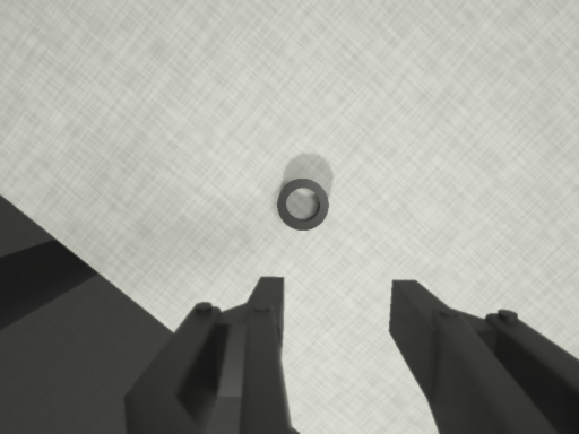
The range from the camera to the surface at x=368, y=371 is 0.377m.
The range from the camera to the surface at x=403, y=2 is 0.321m.
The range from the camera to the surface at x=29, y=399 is 1.166m.
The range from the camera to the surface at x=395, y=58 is 0.329m.
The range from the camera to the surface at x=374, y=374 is 0.378m.
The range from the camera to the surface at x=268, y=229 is 0.355m.
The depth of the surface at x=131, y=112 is 0.338m.
